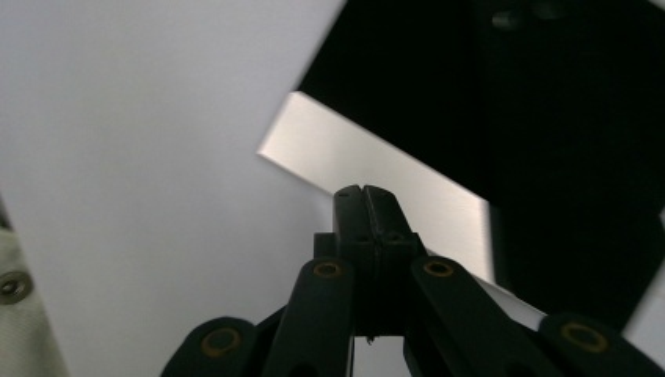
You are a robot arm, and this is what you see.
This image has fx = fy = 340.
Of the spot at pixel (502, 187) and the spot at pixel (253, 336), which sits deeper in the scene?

The spot at pixel (502, 187)

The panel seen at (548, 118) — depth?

14.2 cm

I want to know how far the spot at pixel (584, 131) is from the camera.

14.2 cm

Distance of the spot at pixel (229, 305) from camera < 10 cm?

Nope

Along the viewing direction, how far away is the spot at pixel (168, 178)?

14.3 cm

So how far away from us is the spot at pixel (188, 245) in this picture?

14.5 cm

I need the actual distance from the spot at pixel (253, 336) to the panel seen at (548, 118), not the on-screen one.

14.5 cm

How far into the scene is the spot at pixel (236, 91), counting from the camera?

14.0 cm

